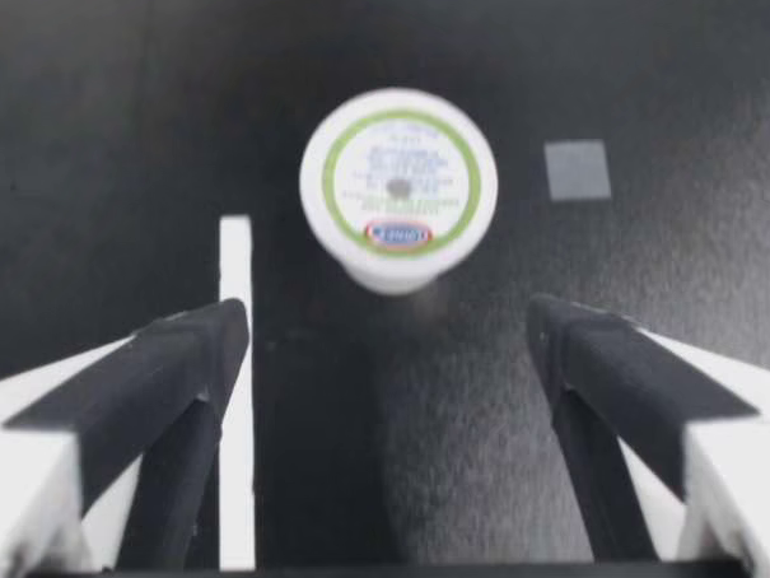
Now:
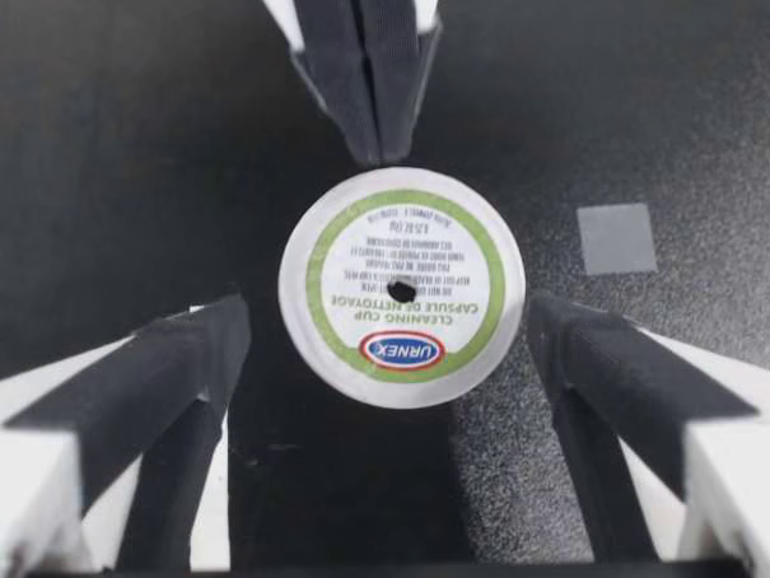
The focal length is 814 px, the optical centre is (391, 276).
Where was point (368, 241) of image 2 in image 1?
[372, 149]
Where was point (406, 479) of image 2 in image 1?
[397, 361]
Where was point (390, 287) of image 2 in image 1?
[389, 185]
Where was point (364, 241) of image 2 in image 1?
[369, 149]
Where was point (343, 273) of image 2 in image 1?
[351, 173]
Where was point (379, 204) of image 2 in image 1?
[382, 119]
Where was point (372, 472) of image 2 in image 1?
[368, 356]
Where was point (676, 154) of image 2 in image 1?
[630, 104]
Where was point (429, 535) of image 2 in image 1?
[415, 407]
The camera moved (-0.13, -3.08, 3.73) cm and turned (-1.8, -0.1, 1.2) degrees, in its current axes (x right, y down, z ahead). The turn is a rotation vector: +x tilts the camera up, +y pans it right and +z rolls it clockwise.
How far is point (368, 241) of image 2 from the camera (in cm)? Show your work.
Match in image 1: (372, 149)
Lens distortion: small
With the camera's turn undone = (372, 149) rotated by (1.8, 0.1, -1.2) degrees = (370, 123)
Shift in y = 123 - 241 = -118 px
Pixels from centre = 123 - 276 = -153 px
Depth = (focal length * move down - pixels from centre * move ahead) / shift = (814 * (-3.08) - (-153) * 3.73) / (-118) = (-2507.12 - (-570.69)) / (-118) = -1936.43 / (-118) = 16.4 cm
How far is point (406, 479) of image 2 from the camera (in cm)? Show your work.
Match in image 1: (397, 361)
Lens distortion: small
With the camera's turn undone = (397, 361) rotated by (1.8, 0.1, -1.2) degrees = (400, 335)
Shift in y = 335 - 479 = -144 px
Pixels from centre = 335 - 276 = 59 px
Depth = (focal length * move down - pixels from centre * move ahead) / shift = (814 * (-3.08) - 59 * 3.73) / (-144) = (-2507.12 - 220.07) / (-144) = -2727.19 / (-144) = 18.9 cm
